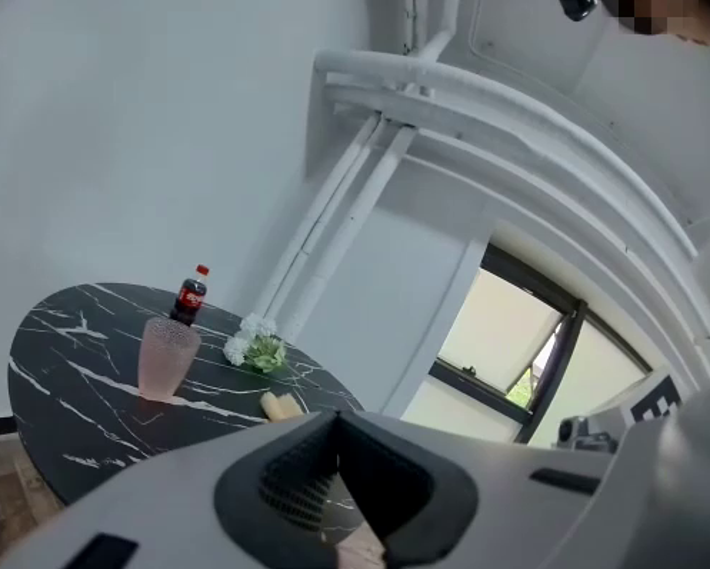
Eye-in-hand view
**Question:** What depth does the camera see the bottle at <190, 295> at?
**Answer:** Approximately 0.408 m

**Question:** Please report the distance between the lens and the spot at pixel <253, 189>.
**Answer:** Approximately 0.933 m

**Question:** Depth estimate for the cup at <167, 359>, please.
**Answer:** Approximately 0.196 m

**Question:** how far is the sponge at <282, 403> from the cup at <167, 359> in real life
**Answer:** Approximately 0.219 m

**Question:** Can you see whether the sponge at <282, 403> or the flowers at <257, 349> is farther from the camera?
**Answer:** The flowers

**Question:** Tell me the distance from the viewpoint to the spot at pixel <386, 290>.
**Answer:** Approximately 1.082 m

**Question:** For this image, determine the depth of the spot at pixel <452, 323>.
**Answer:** Approximately 1.019 m

